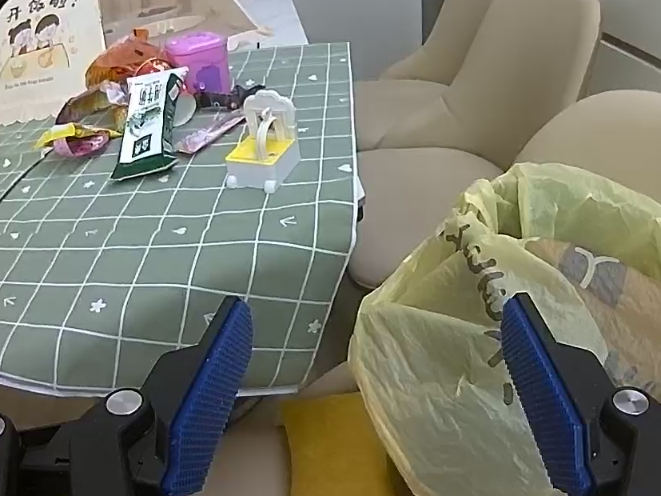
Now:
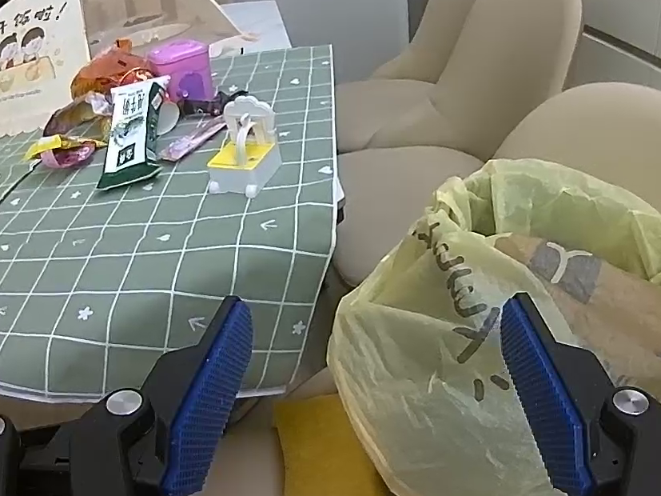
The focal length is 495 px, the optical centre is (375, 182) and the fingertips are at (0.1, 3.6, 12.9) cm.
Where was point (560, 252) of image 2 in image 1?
[588, 257]
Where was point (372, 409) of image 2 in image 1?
[395, 411]
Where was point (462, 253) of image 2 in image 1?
[494, 255]
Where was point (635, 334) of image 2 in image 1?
out of view
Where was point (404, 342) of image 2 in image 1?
[431, 343]
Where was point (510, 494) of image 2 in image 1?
out of view
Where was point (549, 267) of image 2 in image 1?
[577, 272]
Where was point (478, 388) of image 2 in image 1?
[507, 392]
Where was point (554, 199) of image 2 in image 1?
[579, 204]
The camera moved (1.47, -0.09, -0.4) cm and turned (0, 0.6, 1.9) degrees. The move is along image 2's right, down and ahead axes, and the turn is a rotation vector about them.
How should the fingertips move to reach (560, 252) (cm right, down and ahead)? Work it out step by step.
Same point in image 1: (588, 257)
Lens distortion: too large to triangulate
Estimated depth ≈ 28.0 cm
Right of the camera ≈ 11.1 cm
Down from the camera ≈ 4.2 cm
Offset = (right, down, depth) - fingertips = (11.1, 4.2, 28.0) - (0.1, 3.6, 12.9) = (11.0, 0.6, 15.1) cm
Between the fingers? no
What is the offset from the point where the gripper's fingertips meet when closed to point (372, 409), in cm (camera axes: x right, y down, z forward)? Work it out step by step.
Same point in image 1: (395, 411)
Lens distortion: too large to triangulate
Estimated depth ≈ 25.3 cm
Right of the camera ≈ -0.2 cm
Down from the camera ≈ 12.5 cm
Offset = (right, down, depth) - fingertips = (-0.2, 12.5, 25.3) - (0.1, 3.6, 12.9) = (-0.3, 8.9, 12.4) cm
Between the fingers? no
